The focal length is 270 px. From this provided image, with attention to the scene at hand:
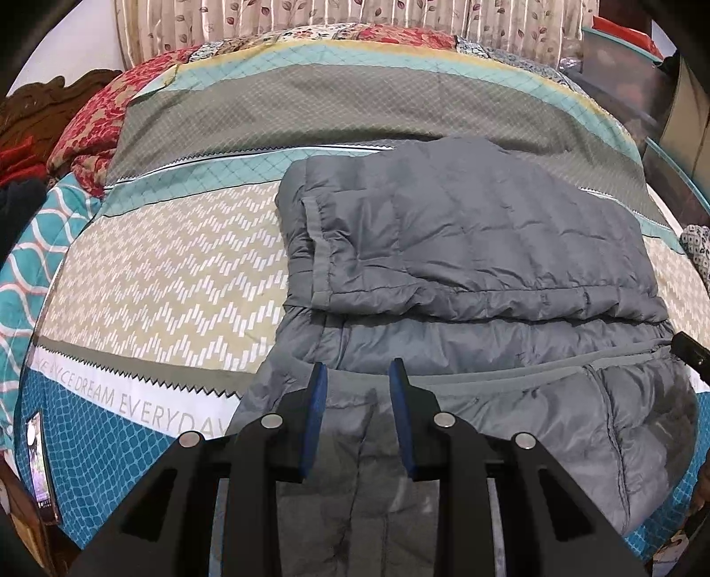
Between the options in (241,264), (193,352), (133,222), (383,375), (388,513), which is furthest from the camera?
(133,222)

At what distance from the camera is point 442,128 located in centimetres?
39.5

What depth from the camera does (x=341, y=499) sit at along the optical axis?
0.123m

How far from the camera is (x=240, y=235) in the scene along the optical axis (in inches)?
11.44

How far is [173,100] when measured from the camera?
377 mm

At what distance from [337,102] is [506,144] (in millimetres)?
323

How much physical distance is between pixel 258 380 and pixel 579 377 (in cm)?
24.5

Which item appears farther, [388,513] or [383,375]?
[383,375]

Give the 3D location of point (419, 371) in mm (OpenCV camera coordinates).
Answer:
(42, 47, 176)

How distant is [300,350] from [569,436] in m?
0.210

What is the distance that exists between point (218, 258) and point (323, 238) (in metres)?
0.142

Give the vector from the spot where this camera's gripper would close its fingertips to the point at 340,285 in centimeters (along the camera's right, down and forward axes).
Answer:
(-1.0, -4.5, 4.7)

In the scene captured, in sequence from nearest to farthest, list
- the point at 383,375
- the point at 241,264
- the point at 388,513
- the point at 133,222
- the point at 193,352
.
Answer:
the point at 388,513 < the point at 383,375 < the point at 193,352 < the point at 241,264 < the point at 133,222

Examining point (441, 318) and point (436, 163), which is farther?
point (436, 163)

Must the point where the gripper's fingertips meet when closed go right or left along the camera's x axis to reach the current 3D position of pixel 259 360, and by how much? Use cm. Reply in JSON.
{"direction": "left", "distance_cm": 7.4}

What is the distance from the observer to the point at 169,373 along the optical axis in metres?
0.194

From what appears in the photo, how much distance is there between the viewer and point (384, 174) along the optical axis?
0.256 metres

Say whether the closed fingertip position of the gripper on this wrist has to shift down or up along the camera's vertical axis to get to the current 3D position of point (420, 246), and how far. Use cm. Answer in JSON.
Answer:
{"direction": "up", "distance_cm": 7.8}

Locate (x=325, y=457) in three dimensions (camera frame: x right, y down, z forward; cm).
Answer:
(-1.8, 9.2, 14.2)

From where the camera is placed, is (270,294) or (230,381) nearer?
(230,381)

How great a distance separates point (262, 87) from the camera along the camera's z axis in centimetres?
38.5

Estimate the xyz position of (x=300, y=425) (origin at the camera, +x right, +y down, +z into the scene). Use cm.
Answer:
(-1.6, 3.6, 7.3)

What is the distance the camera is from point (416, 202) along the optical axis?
0.754ft

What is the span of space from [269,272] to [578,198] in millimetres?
370

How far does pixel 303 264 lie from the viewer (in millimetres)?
214

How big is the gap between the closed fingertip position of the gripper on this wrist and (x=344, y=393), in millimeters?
47

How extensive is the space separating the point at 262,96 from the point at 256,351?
1.542 ft
